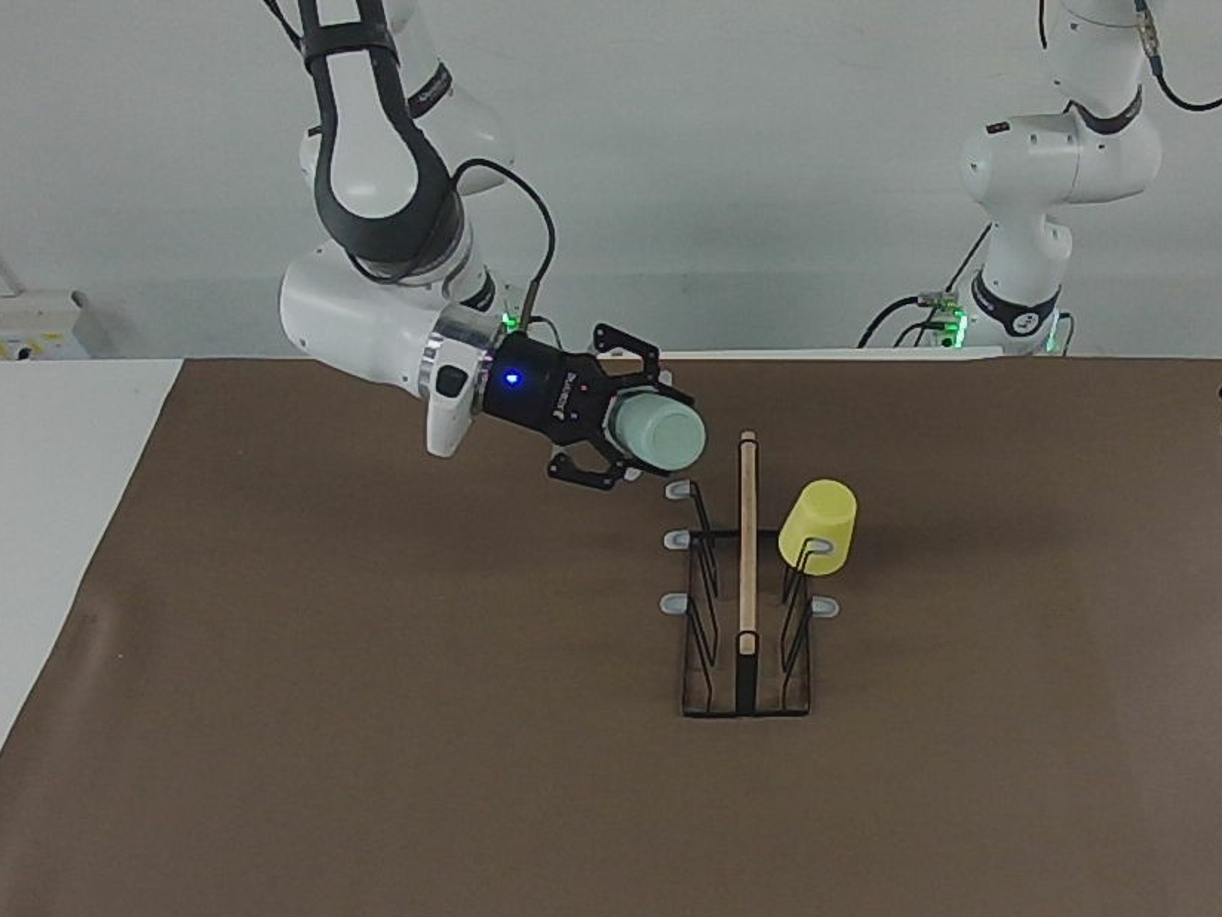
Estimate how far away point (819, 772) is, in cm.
91.1
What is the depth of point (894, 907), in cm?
83.9
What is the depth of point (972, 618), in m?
1.018
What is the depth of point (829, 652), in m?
0.991
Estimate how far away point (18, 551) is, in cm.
104.2
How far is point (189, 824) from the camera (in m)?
0.868
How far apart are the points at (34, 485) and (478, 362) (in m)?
0.734
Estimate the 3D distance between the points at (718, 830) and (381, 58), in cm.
71.3
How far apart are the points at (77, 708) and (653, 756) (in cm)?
59.0
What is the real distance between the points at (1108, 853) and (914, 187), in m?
1.316
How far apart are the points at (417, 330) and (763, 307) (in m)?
1.301
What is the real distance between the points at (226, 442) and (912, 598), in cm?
86.8
